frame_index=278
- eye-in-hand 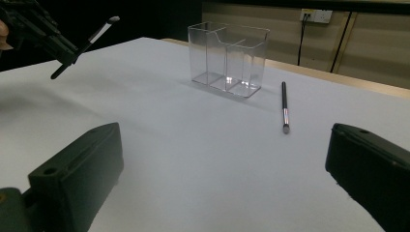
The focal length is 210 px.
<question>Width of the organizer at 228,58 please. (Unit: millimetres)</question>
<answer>130 mm wide.</answer>
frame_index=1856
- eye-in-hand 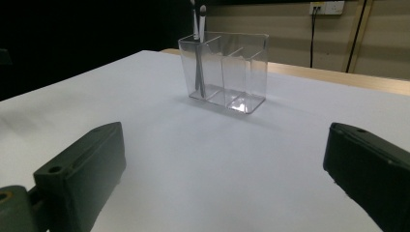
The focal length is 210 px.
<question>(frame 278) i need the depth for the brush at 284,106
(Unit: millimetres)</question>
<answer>Depth: 320 mm.</answer>
